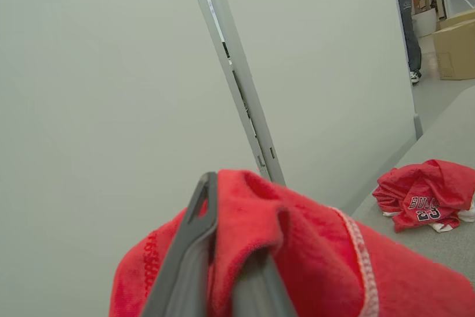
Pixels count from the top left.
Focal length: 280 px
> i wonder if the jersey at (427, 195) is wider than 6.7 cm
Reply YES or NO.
YES.
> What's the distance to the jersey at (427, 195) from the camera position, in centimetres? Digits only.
52
